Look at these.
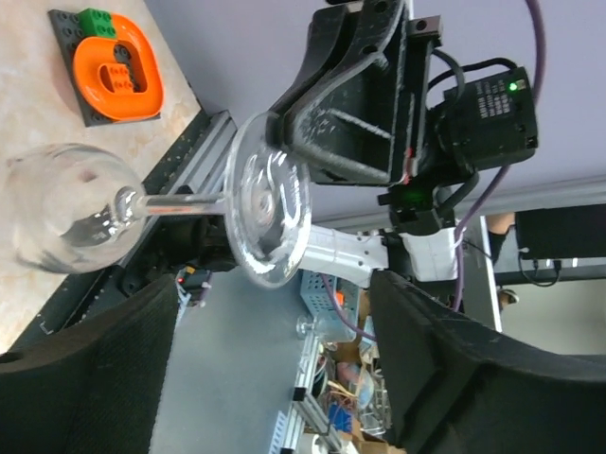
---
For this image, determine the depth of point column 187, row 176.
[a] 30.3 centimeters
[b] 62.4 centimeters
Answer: b
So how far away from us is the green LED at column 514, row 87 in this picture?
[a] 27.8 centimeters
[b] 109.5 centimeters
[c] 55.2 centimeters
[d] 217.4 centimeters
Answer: a
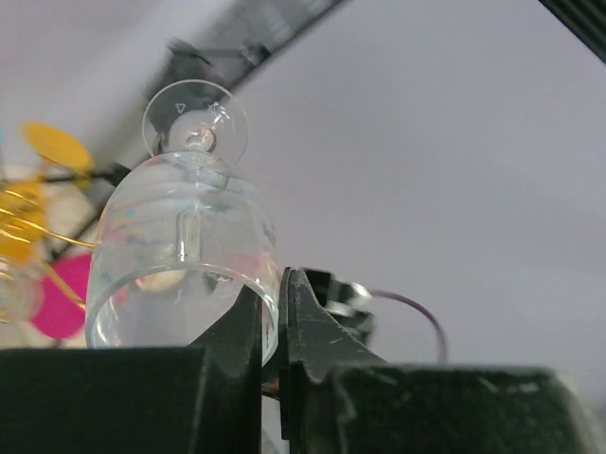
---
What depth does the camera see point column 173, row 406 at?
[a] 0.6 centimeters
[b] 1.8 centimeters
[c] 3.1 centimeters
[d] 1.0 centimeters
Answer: c
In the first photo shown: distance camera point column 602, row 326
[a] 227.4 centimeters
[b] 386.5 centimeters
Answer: b
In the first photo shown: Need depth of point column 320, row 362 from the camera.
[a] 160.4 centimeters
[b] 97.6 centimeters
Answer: b
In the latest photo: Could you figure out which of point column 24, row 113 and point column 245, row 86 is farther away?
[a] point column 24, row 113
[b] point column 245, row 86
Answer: b
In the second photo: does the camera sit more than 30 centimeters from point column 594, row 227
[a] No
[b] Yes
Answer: b
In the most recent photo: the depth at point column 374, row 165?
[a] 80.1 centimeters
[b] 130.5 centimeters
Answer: a
